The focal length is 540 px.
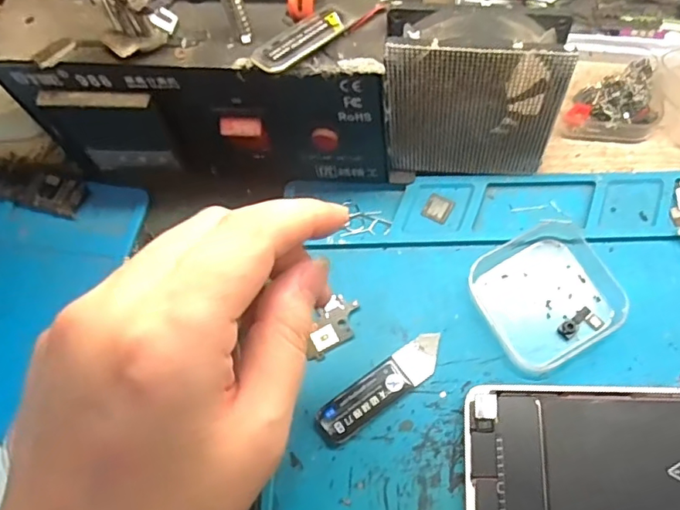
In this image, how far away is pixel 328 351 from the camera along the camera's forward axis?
25.9 centimetres

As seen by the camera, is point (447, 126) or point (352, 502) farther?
point (447, 126)

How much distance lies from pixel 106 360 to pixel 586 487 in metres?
0.191

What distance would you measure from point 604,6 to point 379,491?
1.069ft

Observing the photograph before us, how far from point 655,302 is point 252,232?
0.201 meters

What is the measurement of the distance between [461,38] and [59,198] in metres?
0.225

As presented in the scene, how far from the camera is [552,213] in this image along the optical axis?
0.902 feet

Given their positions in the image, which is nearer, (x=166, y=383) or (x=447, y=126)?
(x=166, y=383)

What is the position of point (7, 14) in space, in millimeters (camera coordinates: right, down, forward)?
(-135, -99, 261)

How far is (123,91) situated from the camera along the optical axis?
0.829 feet

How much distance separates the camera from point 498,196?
285mm

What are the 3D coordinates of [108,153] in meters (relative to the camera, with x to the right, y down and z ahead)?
(-0.107, -0.047, 0.285)

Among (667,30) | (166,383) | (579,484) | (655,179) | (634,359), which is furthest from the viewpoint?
(667,30)

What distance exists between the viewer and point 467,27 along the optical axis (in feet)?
0.739

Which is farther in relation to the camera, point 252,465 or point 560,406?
point 560,406

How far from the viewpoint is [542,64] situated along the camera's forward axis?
0.221m

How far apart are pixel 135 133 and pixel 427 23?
0.142 m

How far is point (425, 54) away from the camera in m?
0.225

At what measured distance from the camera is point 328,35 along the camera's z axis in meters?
0.230

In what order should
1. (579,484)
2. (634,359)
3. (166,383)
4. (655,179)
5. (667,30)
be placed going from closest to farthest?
(166,383) < (579,484) < (634,359) < (655,179) < (667,30)

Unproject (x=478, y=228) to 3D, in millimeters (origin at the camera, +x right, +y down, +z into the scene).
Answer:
(74, -13, 275)

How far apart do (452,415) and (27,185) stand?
251mm

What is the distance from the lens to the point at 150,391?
0.458 feet
